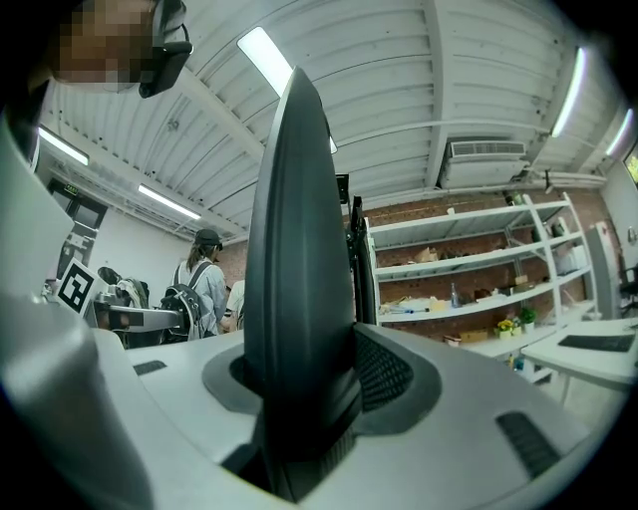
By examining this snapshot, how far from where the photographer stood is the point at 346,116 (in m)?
1.236

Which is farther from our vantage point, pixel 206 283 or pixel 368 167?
pixel 368 167

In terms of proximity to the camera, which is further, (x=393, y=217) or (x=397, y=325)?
(x=393, y=217)

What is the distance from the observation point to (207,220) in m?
2.745

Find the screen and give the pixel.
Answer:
[300, 230]

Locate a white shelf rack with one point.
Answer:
[478,234]

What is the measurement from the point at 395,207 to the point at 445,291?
1335 millimetres

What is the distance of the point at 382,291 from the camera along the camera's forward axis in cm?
180.9

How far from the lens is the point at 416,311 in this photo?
1.138 metres

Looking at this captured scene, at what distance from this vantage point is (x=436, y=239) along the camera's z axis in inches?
65.23

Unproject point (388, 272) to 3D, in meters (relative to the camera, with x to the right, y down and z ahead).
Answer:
(0.596, 0.188, 1.280)

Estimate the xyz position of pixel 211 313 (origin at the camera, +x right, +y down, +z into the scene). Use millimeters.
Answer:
(-649, 368, 747)

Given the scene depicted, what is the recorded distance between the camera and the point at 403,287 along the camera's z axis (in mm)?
1721

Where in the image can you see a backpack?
(180,301)

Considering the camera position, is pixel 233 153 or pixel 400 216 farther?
pixel 400 216

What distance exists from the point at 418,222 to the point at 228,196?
2.940m

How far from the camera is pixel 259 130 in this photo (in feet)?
4.463

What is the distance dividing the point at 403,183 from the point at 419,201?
0.406 metres

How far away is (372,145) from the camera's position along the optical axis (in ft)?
5.126

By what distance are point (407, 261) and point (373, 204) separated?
3.199 ft
